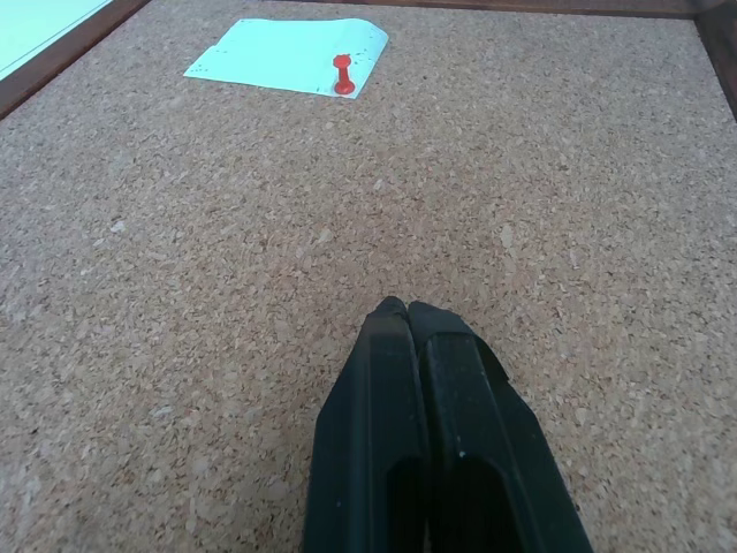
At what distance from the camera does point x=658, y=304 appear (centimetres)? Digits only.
10.7
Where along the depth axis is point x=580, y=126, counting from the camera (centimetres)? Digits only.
15.1
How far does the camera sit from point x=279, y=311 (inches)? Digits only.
4.4
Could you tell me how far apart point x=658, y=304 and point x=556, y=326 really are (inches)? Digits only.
1.0
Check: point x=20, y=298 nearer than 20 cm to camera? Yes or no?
yes
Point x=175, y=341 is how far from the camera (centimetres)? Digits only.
10.7
